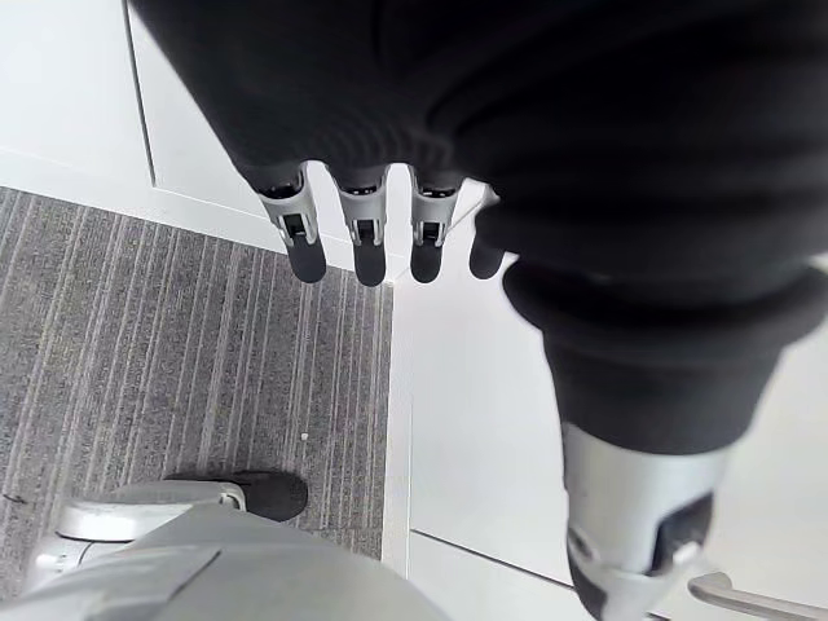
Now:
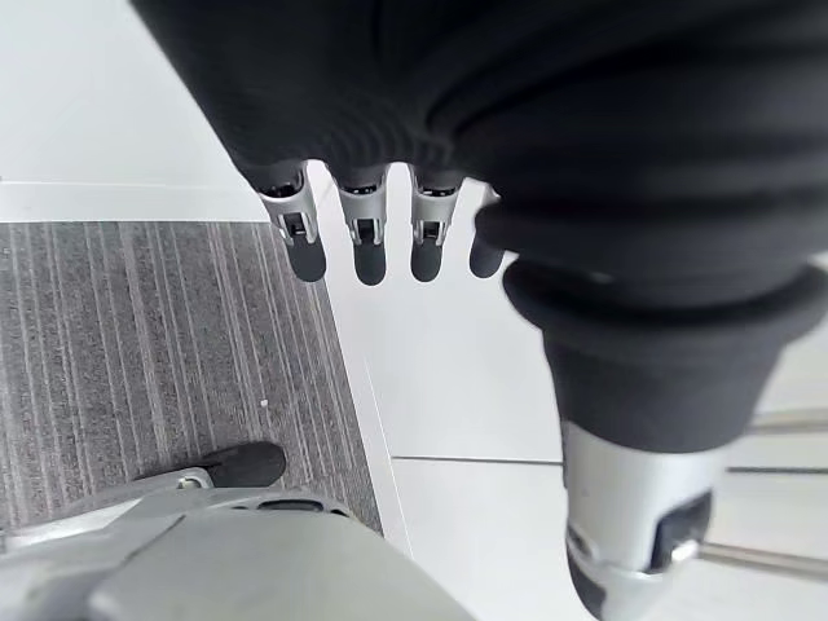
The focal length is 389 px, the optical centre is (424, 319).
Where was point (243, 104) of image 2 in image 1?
on the gripper
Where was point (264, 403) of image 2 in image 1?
[304, 436]
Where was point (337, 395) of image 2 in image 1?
[372, 447]
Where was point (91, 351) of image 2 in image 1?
[174, 346]
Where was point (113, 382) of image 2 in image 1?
[182, 379]
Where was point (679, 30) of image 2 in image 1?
on the gripper
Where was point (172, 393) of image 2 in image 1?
[228, 404]
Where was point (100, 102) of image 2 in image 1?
hidden
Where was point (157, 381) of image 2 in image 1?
[220, 388]
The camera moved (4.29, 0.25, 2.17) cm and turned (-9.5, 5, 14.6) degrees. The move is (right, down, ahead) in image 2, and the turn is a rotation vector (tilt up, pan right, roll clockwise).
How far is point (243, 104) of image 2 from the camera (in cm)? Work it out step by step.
In image 1: it moves with the camera, so can't triangulate
Depth ≈ 7.3 cm
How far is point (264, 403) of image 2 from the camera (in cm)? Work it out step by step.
In image 1: (304, 436)
Lens distortion: small
Corrected for the turn = (304, 436) rotated by (9.5, -5, -14.6) degrees = (297, 401)
Disparity in x = 297 − 264 = 33 px
Pixels from centre = 297 − 424 = -127 px
Depth = (focal length × move right − pixels from centre × move ahead) ÷ disparity = (389 × 4.29 − (-127) × 2.17) ÷ 33 = (1668.81 − (-275.59)) ÷ 33 = 1944.4 ÷ 33 = 58.9 cm
